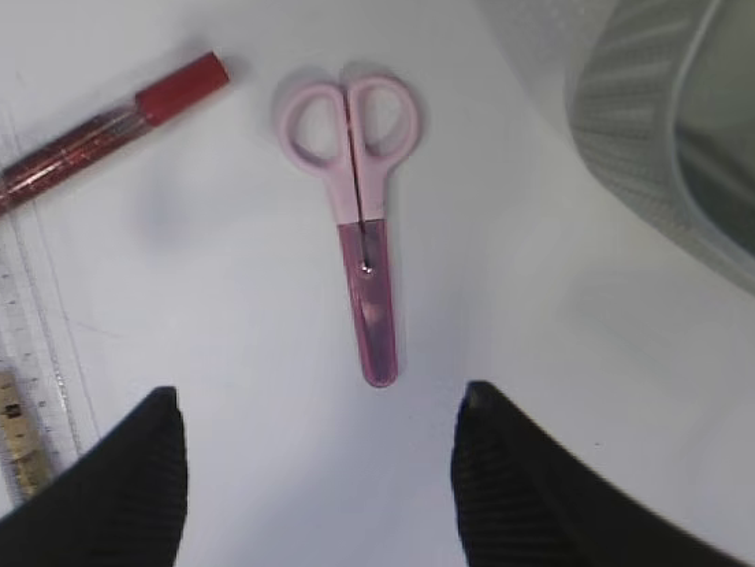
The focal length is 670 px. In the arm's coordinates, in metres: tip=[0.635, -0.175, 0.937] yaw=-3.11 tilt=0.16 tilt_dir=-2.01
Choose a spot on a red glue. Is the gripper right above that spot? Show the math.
Red glue: pixel (63, 159)
Spot straight below the gripper: (284, 221)
Error right in the picture ≈ -0.078 m
Error up in the picture ≈ 0.025 m
Picture right, in the arm's axes = (cos(yaw), sin(yaw)) = (cos(-3.11), sin(-3.11)) = (-1.000, -0.032)
Picture up, in the arm's axes = (-sin(yaw), cos(yaw)) = (0.032, -1.000)
Move = error right × picture right + error up × picture up = -0.078 × (-1.000, -0.032) + 0.025 × (0.032, -1.000) = (0.079, -0.023) m
Target = tip + move = (0.635, -0.175) + (0.079, -0.023) = (0.714, -0.198) m
Length of the move = √(0.079² + (-0.023)²) = 0.082 m
Lined up (within 0.02 m)? 0.082 ≥ 0.02, so no
